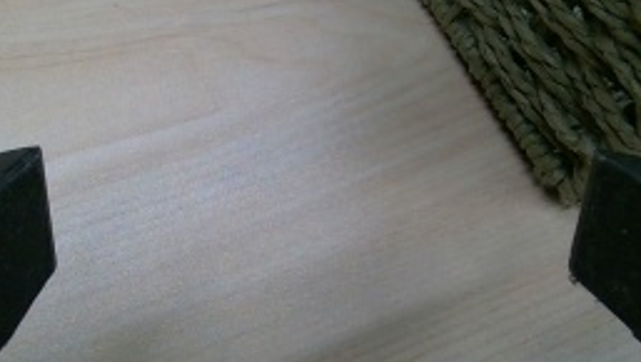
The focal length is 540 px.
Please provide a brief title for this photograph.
Gripper View of a Wooden Surface
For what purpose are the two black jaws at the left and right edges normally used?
Gripping and holding objects
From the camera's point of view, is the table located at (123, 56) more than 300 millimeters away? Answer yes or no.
No
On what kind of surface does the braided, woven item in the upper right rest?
A light wood-grained surface
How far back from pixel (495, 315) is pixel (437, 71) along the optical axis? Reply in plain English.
Pixel (437, 71) is farther by 28 millimeters.
